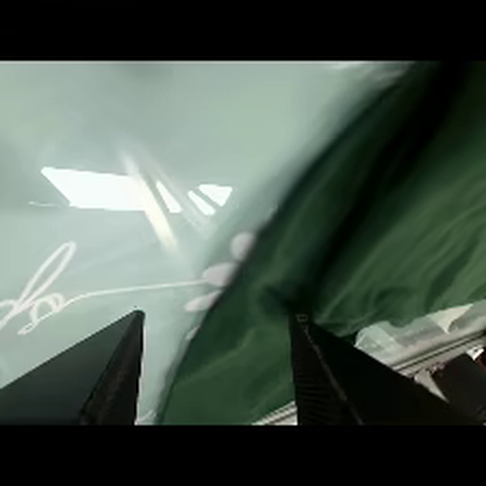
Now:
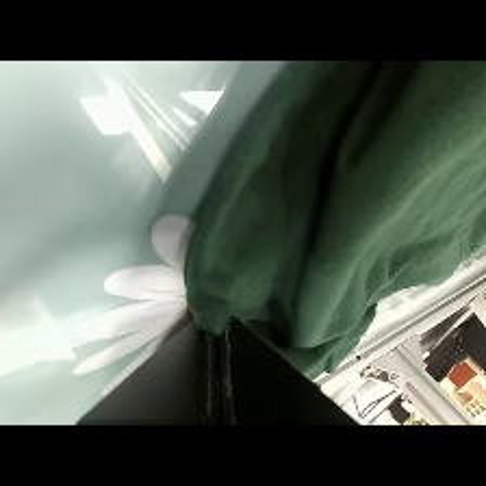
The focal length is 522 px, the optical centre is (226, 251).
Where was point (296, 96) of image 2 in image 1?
[356, 151]
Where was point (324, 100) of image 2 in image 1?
[369, 157]
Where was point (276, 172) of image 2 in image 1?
[333, 196]
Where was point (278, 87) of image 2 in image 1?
[350, 143]
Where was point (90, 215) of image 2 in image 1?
[243, 192]
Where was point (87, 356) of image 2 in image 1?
[191, 301]
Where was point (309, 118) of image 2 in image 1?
[358, 166]
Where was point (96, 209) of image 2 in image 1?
[247, 189]
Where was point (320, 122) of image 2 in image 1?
[363, 170]
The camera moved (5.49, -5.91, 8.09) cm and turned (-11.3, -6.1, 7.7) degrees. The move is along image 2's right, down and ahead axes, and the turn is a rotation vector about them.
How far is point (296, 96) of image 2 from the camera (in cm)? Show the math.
Same point in image 1: (356, 151)
Lens distortion: small
Corrected for the turn = (356, 151) rotated by (11.3, 6.1, -7.7) degrees = (404, 11)
Parallax in x = 404 - 296 = 108 px
Pixels from centre = 404 - 226 = 178 px
Depth = (focal length · move right - pixels from centre · move ahead) / parallax = (522 · 5.49 - 178 · 8.09) / 108 = (2865.78 - 1440.02) / 108 = 1425.76 / 108 = 13.2 cm
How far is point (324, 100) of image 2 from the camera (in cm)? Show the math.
Same point in image 1: (369, 157)
Lens distortion: small
Corrected for the turn = (369, 157) rotated by (11.3, 6.1, -7.7) degrees = (419, 15)
Parallax in x = 419 - 324 = 95 px
Pixels from centre = 419 - 226 = 193 px
Depth = (focal length · move right - pixels from centre · move ahead) / parallax = (522 · 5.49 - 193 · 8.09) / 95 = (2865.78 - 1561.37) / 95 = 1304.41 / 95 = 13.7 cm
